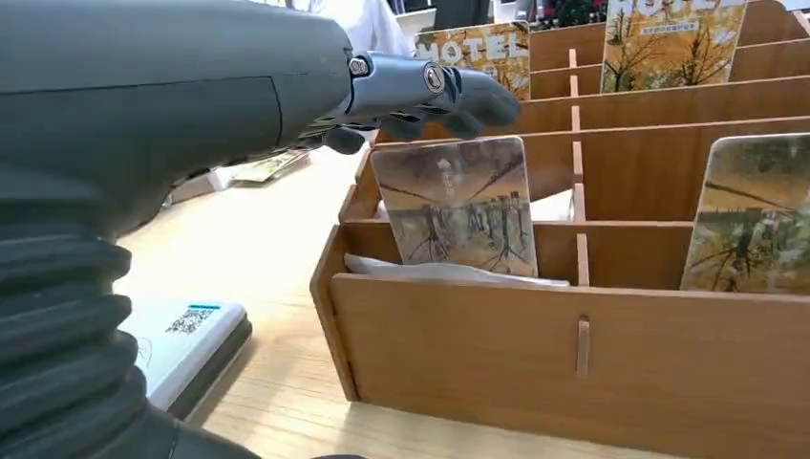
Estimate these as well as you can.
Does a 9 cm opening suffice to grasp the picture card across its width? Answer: yes
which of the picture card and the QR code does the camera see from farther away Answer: the QR code
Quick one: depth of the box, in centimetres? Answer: 14.2 cm
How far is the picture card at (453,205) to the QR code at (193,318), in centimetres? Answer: 16.3 cm
